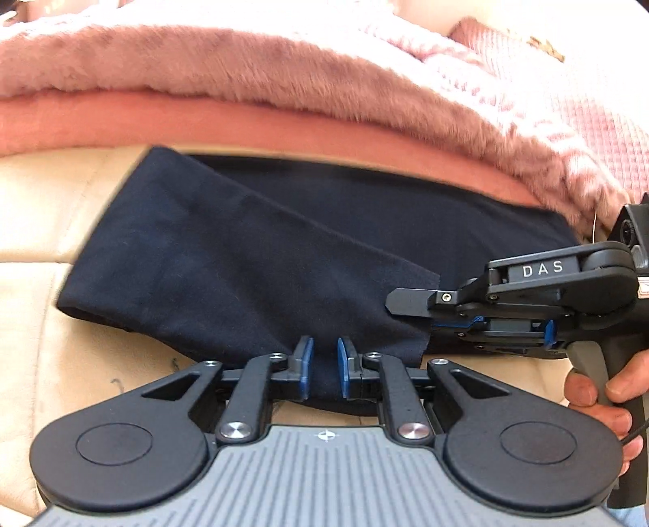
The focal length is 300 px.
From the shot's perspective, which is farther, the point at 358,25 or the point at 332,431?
the point at 358,25

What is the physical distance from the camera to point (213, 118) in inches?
13.64

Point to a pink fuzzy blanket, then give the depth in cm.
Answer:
[283,77], 35.7 cm

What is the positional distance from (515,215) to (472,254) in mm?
176

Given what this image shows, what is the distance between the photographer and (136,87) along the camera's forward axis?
30.2cm

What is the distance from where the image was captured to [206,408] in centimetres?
7.3

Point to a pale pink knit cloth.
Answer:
(568, 93)

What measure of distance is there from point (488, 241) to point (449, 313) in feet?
0.652

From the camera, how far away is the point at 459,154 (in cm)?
49.8

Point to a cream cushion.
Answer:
[48,211]

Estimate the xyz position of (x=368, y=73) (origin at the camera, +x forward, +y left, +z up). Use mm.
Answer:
(390, -74, 295)

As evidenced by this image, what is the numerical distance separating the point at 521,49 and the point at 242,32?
1900 millimetres

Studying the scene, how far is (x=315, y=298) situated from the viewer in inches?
7.60

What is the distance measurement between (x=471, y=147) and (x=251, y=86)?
1.328 ft

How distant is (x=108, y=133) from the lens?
288 millimetres

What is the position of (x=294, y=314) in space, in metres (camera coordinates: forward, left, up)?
(0.187, 0.016, -0.031)

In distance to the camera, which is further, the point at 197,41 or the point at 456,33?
the point at 456,33

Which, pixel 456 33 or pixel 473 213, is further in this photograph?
pixel 456 33

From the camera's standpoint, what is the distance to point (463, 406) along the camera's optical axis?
0.064 m

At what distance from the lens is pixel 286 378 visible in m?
0.091
